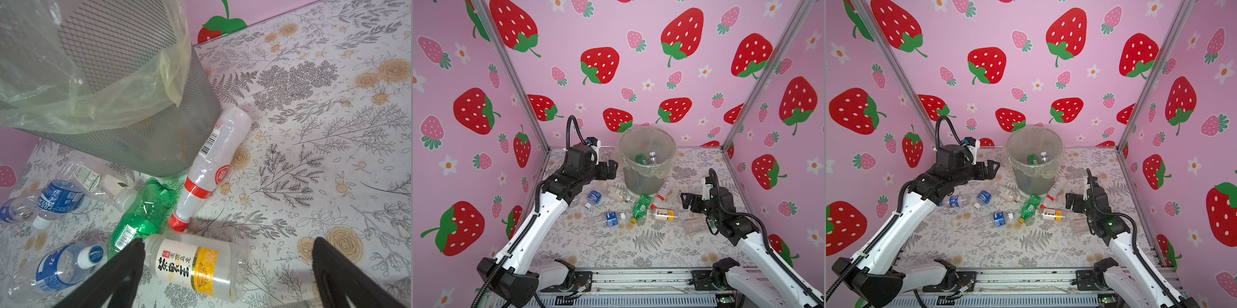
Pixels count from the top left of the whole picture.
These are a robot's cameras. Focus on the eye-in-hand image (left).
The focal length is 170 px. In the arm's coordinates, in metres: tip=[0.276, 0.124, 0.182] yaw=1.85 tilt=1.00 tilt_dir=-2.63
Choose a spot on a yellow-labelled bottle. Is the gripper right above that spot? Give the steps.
Yellow-labelled bottle: pixel (193, 268)
Where the gripper would land: (270, 249)
Gap right in the image ~ -0.086 m
Gap up in the image ~ -0.019 m
Image right, in the arm's axes = (cos(yaw), sin(yaw)) = (cos(1.85), sin(1.85)) = (-0.276, 0.961)
Image up, in the arm's axes = (-sin(yaw), cos(yaw)) = (-0.961, -0.276)
Move = gap right * image right + gap up * image up = -0.086 * (-0.276, 0.961) + (-0.019) * (-0.961, -0.276) = (0.042, -0.077) m
New position = tip + move = (0.276, 0.124) + (0.042, -0.077) = (0.318, 0.047) m
Distance to move = sqrt(0.042**2 + (-0.077)**2) = 0.088 m
Lined up (within 0.02 m)? 0.088 >= 0.02, so no
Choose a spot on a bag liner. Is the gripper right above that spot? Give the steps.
Bag liner: pixel (134, 87)
Where the gripper would land: (270, 249)
Gap right in the image ~ -0.081 m
Gap up in the image ~ 0.122 m
Image right, in the arm's axes = (cos(yaw), sin(yaw)) = (cos(1.85), sin(1.85)) = (-0.276, 0.961)
Image up, in the arm's axes = (-sin(yaw), cos(yaw)) = (-0.961, -0.276)
Move = gap right * image right + gap up * image up = -0.081 * (-0.276, 0.961) + 0.122 * (-0.961, -0.276) = (-0.095, -0.112) m
New position = tip + move = (0.276, 0.124) + (-0.095, -0.112) = (0.181, 0.012) m
Distance to move = sqrt((-0.095)**2 + (-0.112)**2) = 0.147 m
Lined up (within 0.02 m)? 0.147 >= 0.02, so no
